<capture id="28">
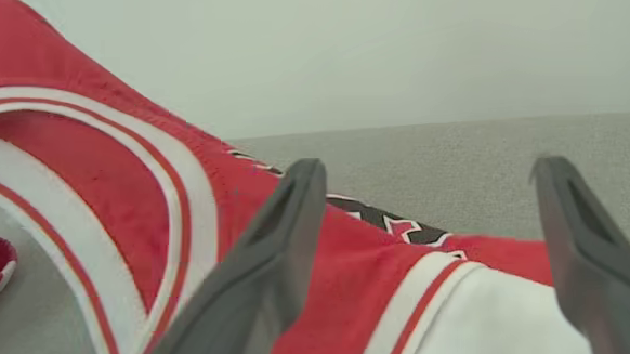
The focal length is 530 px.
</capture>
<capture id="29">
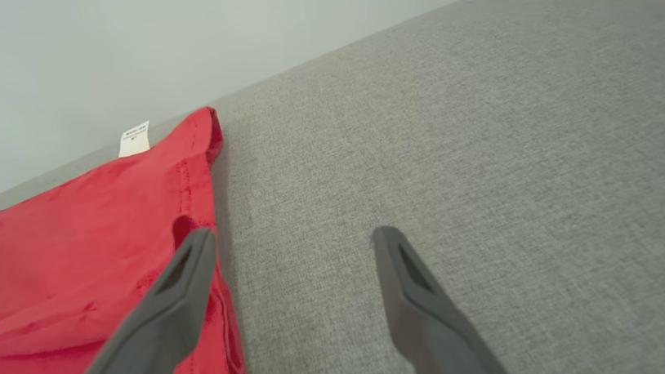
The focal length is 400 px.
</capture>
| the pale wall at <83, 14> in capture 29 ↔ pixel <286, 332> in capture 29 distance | 452mm. |
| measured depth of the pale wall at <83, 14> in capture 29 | 425mm. |
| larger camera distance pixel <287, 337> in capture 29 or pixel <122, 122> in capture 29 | Pixel <122, 122> in capture 29. |
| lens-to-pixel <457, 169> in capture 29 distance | 203mm. |
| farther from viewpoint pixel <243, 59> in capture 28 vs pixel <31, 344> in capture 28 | Pixel <243, 59> in capture 28. |
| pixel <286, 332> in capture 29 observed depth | 155mm. |
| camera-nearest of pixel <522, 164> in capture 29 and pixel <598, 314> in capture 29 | Pixel <598, 314> in capture 29. |
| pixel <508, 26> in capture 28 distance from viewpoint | 513mm. |
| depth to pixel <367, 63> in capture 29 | 331mm. |
